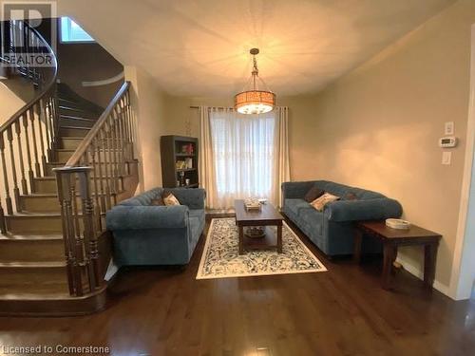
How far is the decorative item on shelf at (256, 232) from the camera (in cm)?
315.8
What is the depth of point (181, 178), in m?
4.473
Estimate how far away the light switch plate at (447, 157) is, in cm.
195.5
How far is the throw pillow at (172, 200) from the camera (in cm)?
319.6
